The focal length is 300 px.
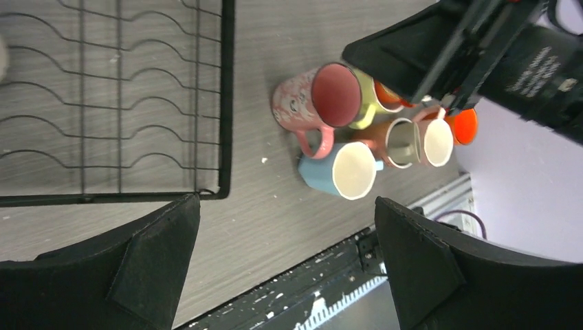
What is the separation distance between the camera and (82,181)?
1.099ft

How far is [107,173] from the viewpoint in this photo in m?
0.349

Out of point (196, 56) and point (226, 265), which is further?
point (226, 265)

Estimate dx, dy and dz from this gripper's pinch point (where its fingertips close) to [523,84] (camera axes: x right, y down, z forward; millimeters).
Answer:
(157, -73, 47)

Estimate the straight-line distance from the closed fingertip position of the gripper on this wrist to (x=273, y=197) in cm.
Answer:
34.1

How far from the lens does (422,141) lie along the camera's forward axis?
49.7 cm

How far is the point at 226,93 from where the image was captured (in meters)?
0.388

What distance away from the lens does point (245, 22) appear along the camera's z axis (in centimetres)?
44.7

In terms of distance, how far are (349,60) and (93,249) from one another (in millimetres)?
218

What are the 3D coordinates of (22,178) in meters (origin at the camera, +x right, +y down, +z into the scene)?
(-0.283, 0.012, 0.309)

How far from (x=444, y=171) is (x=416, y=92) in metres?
0.598

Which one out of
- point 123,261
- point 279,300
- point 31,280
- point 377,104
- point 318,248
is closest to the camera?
point 31,280

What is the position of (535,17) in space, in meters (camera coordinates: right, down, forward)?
(0.155, -0.095, 0.187)

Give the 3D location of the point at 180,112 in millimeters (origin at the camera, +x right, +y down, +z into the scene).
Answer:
(-145, -71, 386)

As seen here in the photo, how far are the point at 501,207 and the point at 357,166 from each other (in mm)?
530

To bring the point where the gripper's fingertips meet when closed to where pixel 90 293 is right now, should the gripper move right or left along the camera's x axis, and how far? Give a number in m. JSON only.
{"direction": "left", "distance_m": 0.045}

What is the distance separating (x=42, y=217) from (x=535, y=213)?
915mm

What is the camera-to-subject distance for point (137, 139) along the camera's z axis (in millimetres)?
365

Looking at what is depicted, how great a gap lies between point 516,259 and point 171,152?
1.255 ft

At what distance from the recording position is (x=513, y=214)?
2.350 feet

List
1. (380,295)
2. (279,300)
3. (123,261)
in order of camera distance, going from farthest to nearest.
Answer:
(380,295), (279,300), (123,261)

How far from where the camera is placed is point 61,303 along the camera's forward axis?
0.061 meters

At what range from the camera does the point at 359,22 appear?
561mm

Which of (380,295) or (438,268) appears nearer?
(438,268)

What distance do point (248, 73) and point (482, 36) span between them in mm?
328

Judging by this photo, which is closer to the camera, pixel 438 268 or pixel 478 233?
pixel 438 268

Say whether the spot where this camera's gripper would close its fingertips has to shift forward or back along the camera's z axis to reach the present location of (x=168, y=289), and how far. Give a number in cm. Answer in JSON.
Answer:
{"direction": "back", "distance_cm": 3.8}
